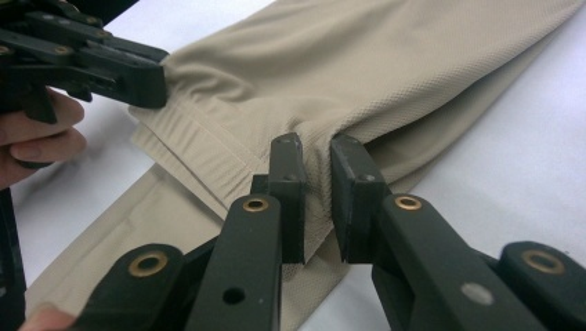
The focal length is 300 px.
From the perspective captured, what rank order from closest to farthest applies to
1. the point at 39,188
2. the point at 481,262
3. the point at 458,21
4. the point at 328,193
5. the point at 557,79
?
1. the point at 481,262
2. the point at 328,193
3. the point at 557,79
4. the point at 458,21
5. the point at 39,188

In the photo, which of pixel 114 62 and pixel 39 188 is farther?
pixel 39 188

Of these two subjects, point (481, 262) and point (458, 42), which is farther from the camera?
point (458, 42)

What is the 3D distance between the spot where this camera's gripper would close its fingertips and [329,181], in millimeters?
13

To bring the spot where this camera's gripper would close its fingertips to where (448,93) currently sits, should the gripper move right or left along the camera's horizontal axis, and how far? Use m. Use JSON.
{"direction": "right", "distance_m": 0.055}

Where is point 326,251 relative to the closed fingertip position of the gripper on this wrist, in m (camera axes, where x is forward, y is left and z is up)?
(0.006, -0.005, -0.028)

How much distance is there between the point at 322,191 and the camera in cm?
10.3

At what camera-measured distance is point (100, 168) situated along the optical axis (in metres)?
0.23

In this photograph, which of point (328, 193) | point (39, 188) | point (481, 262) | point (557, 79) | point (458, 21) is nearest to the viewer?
point (481, 262)

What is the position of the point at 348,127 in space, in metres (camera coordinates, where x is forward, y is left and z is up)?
(0.114, -0.021, 0.014)

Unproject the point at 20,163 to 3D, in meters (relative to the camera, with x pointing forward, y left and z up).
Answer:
(0.208, 0.190, 0.001)

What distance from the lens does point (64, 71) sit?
6.29 inches

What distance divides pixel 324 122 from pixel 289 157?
0.136ft

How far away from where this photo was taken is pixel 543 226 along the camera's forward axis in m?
0.11

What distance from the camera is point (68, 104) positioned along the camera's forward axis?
8.17 inches

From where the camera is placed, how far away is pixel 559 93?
13.2 centimetres

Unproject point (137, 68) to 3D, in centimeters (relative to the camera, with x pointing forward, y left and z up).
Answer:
(15.8, 8.2, 5.2)

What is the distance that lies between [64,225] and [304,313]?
18.5cm

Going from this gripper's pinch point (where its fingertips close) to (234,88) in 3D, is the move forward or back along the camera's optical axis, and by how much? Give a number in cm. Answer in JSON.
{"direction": "forward", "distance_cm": 7.0}

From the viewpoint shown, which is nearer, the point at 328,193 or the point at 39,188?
the point at 328,193

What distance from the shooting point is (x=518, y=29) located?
0.485 ft

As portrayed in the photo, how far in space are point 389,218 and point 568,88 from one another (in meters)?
0.13

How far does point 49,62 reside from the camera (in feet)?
0.53

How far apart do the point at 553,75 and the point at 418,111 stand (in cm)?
7.5

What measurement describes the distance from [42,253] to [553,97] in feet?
0.99

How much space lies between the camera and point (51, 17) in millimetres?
186

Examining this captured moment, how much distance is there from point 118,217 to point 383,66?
18.6 centimetres
